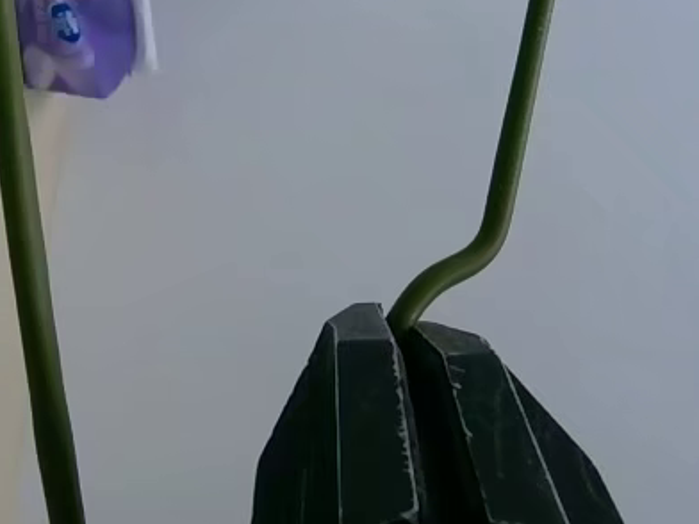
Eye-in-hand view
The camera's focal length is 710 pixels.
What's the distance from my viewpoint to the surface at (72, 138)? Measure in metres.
0.629
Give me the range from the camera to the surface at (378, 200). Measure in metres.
0.657
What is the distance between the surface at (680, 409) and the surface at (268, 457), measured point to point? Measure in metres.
0.611
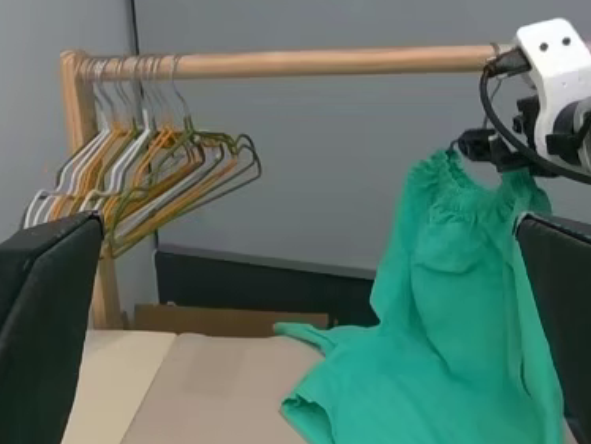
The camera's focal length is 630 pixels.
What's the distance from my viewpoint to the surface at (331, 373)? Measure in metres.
0.622
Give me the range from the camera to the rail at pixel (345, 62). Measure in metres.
0.634
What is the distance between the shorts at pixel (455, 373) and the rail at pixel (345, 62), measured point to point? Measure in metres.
0.327
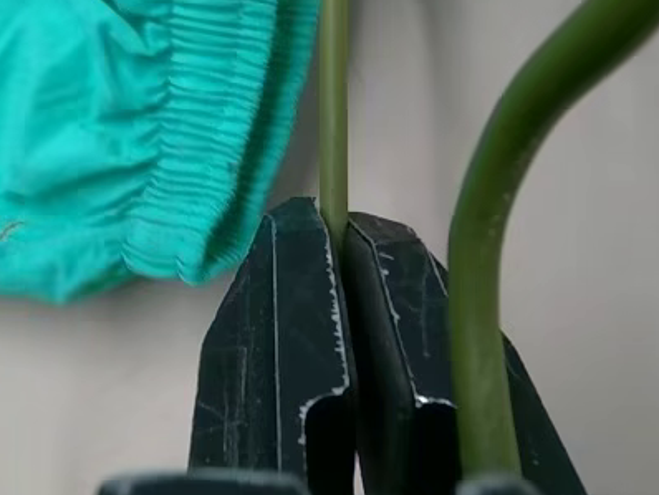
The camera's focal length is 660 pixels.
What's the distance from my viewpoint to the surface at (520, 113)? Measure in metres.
0.055
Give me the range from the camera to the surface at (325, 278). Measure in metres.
0.070
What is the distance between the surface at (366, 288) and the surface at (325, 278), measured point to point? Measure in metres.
0.005
